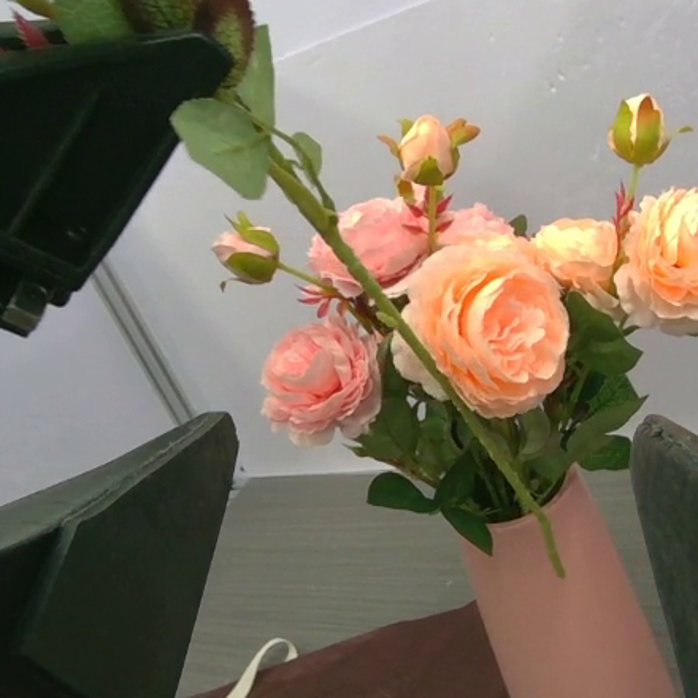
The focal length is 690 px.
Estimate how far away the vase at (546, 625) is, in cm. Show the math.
True size ≈ 10.4 cm
Edge pixels: (492, 649), (632, 588)
Apparent size = √((632 - 492)² + (649 - 588)²) = 153 px
Depth = focal length × true size / apparent size = 690 × 10.4 / 153 = 46.9 cm
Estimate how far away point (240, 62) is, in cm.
19.5
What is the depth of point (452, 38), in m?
0.72
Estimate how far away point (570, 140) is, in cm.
72.7
